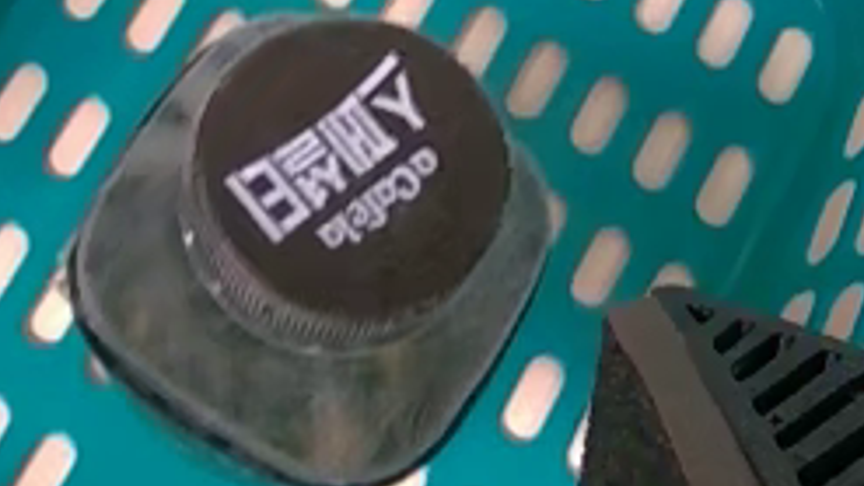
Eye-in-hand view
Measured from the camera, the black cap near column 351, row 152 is 16.5 cm away.
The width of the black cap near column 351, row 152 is 3.9 cm.
